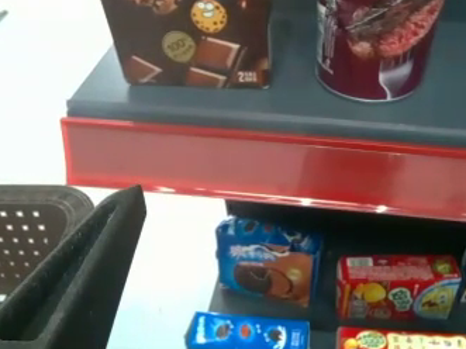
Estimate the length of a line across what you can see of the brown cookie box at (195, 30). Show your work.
Actual span ≈ 9.0 cm
Edge pixels: (110, 30), (268, 30)
Span in the image = 268 - 110 = 158 px
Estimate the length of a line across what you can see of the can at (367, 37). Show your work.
Actual span ≈ 6.2 cm
Edge pixels: (318, 37), (432, 37)
Span in the image = 432 - 318 = 114 px
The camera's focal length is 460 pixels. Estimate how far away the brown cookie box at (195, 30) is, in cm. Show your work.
Distance from the camera = focal length · actual span / span in the image = 460 · 9.0 / 158 = 26.2 cm
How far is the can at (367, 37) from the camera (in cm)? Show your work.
Distance from the camera = focal length · actual span / span in the image = 460 · 6.2 / 114 = 25.0 cm
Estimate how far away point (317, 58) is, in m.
0.27
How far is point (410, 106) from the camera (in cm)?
26.4
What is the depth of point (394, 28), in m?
0.24
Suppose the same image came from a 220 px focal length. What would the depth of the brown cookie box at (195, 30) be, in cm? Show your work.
Distance from the camera = focal length · actual span / span in the image = 220 · 9.0 / 158 = 12.5 cm
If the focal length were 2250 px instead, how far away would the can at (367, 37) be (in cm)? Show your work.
Distance from the camera = focal length · actual span / span in the image = 2250 · 6.2 / 114 = 122.4 cm
